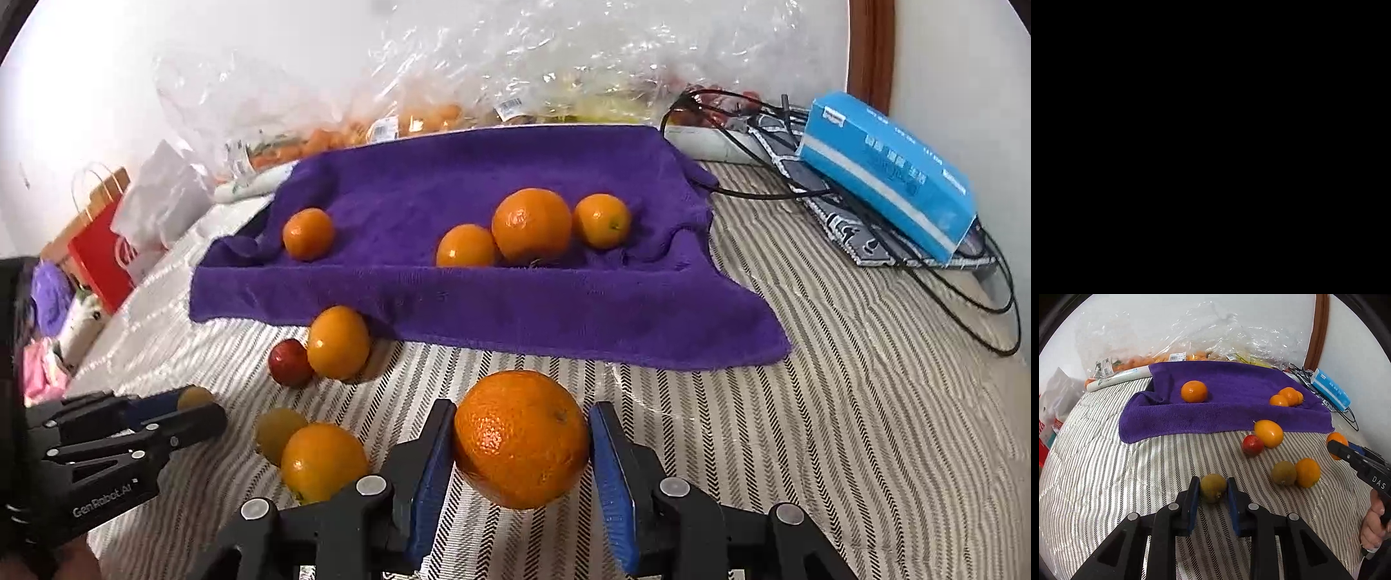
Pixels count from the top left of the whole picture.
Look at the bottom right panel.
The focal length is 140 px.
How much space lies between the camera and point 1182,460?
0.14m

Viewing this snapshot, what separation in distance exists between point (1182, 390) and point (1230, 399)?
0.09 metres

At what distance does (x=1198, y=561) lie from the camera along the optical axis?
7.9 cm

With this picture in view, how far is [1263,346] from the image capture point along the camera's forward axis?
1.079 ft

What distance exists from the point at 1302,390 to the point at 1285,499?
0.866ft

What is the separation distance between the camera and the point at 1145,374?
0.911ft

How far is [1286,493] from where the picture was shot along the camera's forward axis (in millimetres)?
124

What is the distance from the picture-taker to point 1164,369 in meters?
0.24

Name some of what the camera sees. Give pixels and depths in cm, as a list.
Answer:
- yellow-orange fruit (1268, 433): 15.0 cm
- small green-brown fruit (1213, 488): 10.7 cm
- orange (1308, 473): 11.6 cm
- small red fruit (1252, 444): 14.2 cm

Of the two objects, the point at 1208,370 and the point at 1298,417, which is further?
the point at 1208,370

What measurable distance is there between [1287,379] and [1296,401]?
13.7 cm

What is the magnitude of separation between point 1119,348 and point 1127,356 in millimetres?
52

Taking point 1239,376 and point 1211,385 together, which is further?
point 1239,376

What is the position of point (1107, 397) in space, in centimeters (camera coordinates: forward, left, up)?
(23.0, 24.7, 11.6)

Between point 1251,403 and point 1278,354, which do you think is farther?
point 1278,354

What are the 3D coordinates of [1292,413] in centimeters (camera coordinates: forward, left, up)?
(17.0, -11.8, 4.8)

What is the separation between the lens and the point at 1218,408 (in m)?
0.15

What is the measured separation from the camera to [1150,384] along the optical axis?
0.626ft
